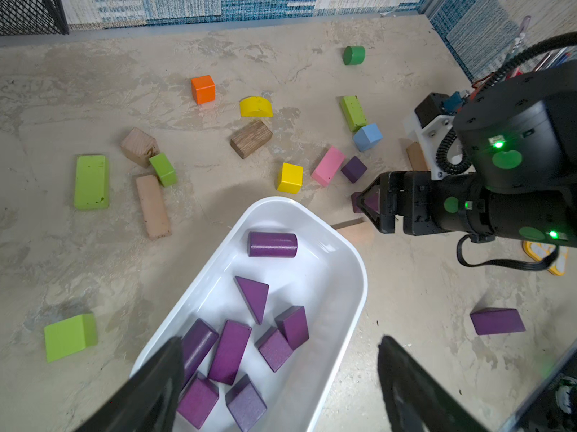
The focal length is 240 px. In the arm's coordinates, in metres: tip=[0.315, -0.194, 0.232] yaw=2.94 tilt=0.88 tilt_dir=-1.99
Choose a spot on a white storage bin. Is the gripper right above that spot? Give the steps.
White storage bin: at (356, 269)
Spot straight below the gripper: (239, 325)
Gap right in the picture: about 0.128 m
Gap up in the picture: about 0.056 m
Picture right, in the arm's axes = (cos(yaw), sin(yaw)) = (cos(2.94), sin(2.94)) = (-0.980, 0.200)
Picture up, in the arm's axes = (-sin(yaw), cos(yaw)) = (-0.200, -0.980)
Move = gap right * picture right + gap up * picture up = 0.128 * (-0.980, 0.200) + 0.056 * (-0.200, -0.980) = (-0.137, -0.029) m
New position = tip + move = (0.315, -0.194) + (-0.137, -0.029) = (0.178, -0.223) m
Length of the move = sqrt((-0.137)^2 + (-0.029)^2) = 0.140 m
Lined up (within 0.02 m)? 0.140 >= 0.02, so no
